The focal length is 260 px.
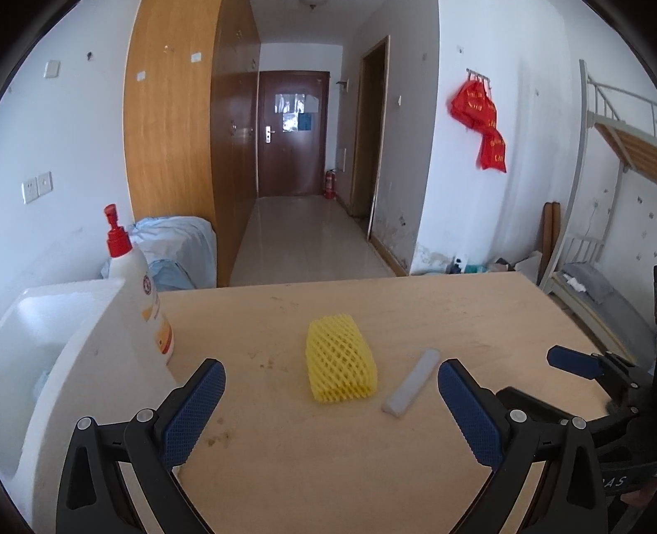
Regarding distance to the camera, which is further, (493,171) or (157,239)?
(493,171)

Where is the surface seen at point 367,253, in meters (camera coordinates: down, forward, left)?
(-0.125, 2.257, -0.350)

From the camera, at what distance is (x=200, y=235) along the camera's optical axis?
1.265 meters

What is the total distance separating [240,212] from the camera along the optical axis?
7.429 ft

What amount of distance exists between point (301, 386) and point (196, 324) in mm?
183

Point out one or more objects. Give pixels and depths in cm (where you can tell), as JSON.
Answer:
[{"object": "table", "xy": [329, 475], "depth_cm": 16.6}, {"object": "yellow net", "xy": [340, 358]}, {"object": "white box", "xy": [47, 355]}]

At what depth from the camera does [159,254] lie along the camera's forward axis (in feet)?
3.286

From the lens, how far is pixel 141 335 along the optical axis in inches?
5.71

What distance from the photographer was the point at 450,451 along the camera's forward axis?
17.9cm

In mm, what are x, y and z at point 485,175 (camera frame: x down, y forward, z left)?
(-647, 1429, -1066)

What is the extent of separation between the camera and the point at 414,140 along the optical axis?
4.884 ft

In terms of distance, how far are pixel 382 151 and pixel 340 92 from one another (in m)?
1.907

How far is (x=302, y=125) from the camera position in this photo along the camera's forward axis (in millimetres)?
3348

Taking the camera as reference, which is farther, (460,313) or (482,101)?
(482,101)

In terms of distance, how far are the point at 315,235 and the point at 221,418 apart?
2.376 m

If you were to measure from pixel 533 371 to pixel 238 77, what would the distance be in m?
2.510

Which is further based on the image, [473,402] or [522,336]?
[522,336]

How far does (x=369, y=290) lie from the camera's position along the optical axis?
16.49 inches
